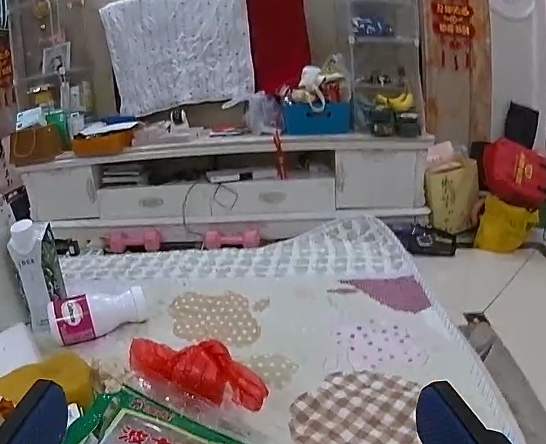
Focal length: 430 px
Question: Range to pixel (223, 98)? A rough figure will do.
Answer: 80 in

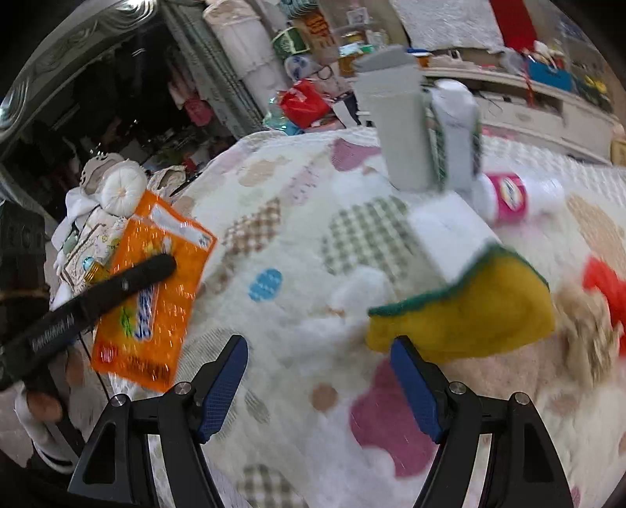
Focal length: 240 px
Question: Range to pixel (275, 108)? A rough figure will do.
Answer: 71 in

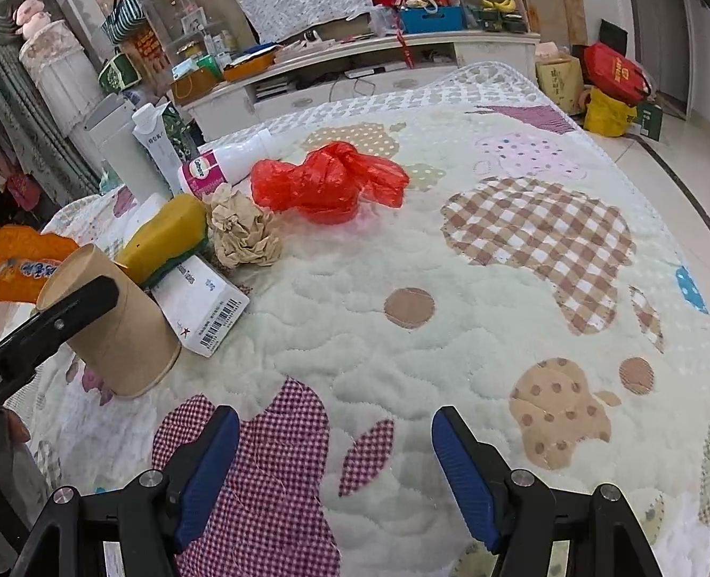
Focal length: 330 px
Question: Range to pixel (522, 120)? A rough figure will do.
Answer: 11 in

